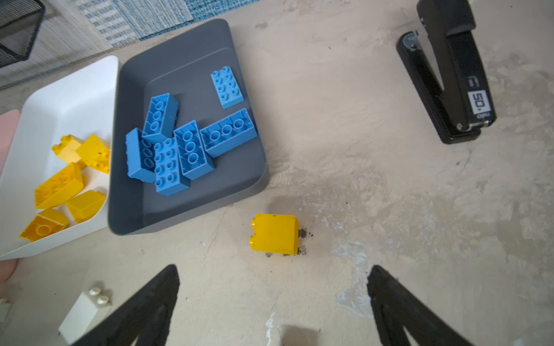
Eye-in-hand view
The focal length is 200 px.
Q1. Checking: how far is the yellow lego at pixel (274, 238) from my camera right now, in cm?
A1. roughly 17.5 cm

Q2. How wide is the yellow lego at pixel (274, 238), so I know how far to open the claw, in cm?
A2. roughly 4.0 cm

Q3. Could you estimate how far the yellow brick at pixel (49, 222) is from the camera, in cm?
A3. roughly 25.6 cm

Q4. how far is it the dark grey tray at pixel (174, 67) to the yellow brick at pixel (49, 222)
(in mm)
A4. roughly 273 mm

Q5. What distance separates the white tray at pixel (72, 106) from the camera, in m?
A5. roughly 0.366 m

